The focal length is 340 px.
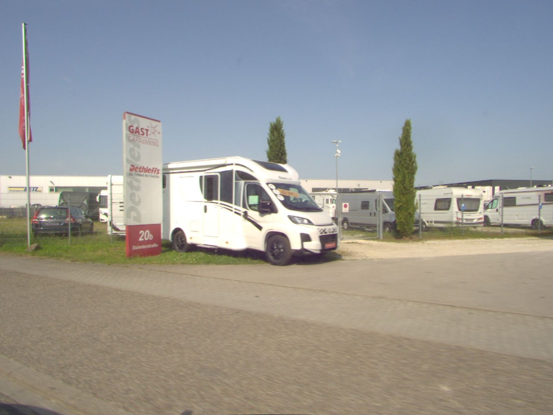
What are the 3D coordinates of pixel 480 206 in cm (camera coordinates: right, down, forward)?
(1130, -6, 1906)

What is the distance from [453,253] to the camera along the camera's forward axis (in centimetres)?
1072

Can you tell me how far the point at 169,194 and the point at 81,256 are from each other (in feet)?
10.2

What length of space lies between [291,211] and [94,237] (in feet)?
36.9

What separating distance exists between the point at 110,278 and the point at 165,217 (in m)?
4.27

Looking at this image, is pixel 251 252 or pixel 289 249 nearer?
pixel 289 249

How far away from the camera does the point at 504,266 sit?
8.07 metres

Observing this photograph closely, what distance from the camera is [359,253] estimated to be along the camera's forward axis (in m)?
10.6

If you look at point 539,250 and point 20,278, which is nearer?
point 20,278

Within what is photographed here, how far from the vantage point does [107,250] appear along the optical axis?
34.6ft

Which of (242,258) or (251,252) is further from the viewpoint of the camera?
(251,252)

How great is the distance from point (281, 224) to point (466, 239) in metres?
11.5

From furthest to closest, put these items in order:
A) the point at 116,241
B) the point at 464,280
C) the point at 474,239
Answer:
the point at 474,239 → the point at 116,241 → the point at 464,280

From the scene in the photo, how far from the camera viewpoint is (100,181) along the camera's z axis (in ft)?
227

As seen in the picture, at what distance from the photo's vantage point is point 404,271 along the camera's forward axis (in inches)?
296

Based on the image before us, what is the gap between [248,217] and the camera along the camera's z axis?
29.3 ft

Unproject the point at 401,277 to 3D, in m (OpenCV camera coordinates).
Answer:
(2.52, 1.35, 6.86)

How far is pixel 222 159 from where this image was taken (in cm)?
929

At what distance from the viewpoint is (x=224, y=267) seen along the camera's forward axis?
26.2ft

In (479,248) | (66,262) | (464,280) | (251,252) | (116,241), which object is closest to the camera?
(464,280)

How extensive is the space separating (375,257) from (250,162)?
4.53 meters

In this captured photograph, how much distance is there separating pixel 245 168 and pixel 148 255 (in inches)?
154

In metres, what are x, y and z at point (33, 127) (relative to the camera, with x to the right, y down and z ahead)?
(-8.88, -2.80, 12.24)
